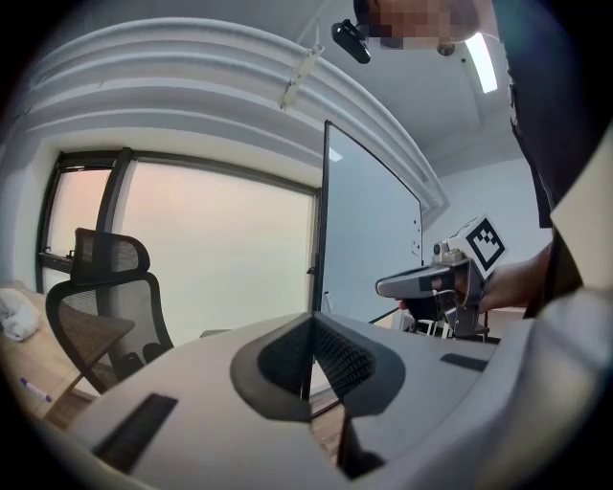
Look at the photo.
Query: What is the true 3D distance from the spot at column 310, row 182 to the spot at column 385, row 204? (in inches)
Result: roughly 26.5 inches
Query: Please tell me the depth of the spot at column 385, row 204 as seen from the camera. (in inches)
Result: roughly 28.3 inches
Query: Report the depth value at the spot at column 361, row 128. (in inches)
Result: roughly 30.2 inches
Query: I'd like the distance from the camera to the spot at column 268, row 265. (in inches)
Result: roughly 42.8 inches
Query: the depth at the spot at column 310, row 182? (in inches)
Result: roughly 45.9 inches
Query: Estimate how far from the lens the spot at column 416, row 199 is. (in inches)
Result: roughly 42.0 inches
